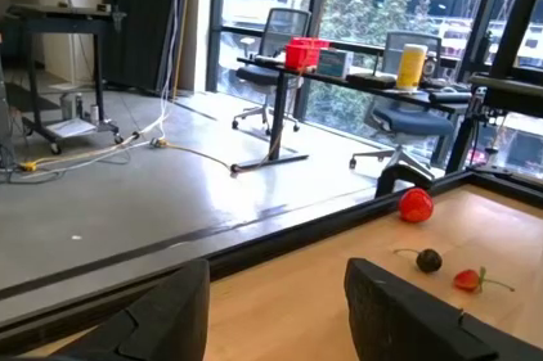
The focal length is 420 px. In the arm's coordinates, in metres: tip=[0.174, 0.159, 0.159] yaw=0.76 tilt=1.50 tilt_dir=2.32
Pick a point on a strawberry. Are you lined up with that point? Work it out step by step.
Strawberry: pixel (474, 279)
Where the gripper would land if it went straight down: below the picture
Offset right in the picture ~ 0.256 m
Offset up in the picture ~ 0.272 m
Picture right, in the arm's axes = (cos(yaw), sin(yaw)) = (cos(0.76), sin(0.76)) = (0.725, 0.689)
Picture up, in the arm's axes = (-sin(yaw), cos(yaw)) = (-0.689, 0.725)
Move = offset right * picture right + offset up * picture up = 0.256 * (0.725, 0.689) + 0.272 * (-0.689, 0.725) = (-0.002, 0.374) m
New position = tip + move = (0.174, 0.159) + (-0.002, 0.374) = (0.172, 0.533) m
Length of the move = sqrt((-0.002)**2 + 0.374**2) = 0.374 m
Lined up (within 0.02 m)? 0.374 >= 0.02, so no
